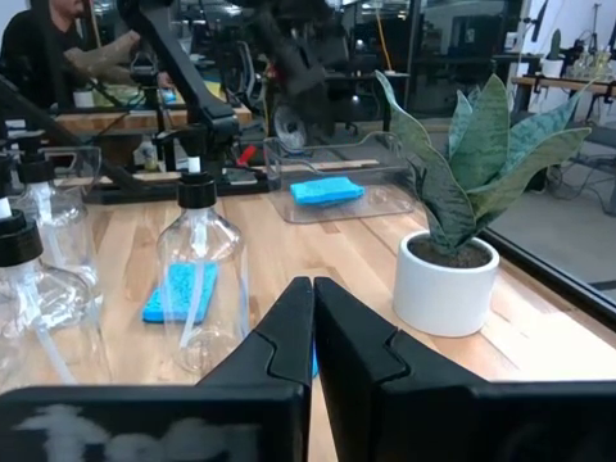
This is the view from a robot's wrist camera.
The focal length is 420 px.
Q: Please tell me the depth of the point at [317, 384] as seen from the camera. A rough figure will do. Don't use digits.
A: Thirty-five centimetres.
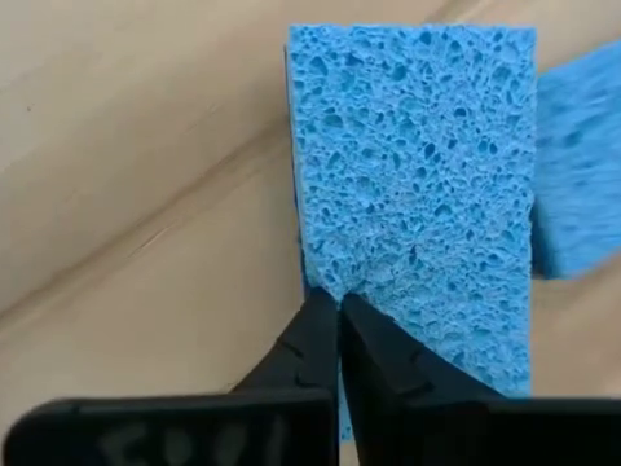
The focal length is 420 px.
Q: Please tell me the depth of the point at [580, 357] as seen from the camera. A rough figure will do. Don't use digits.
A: Seventeen centimetres.
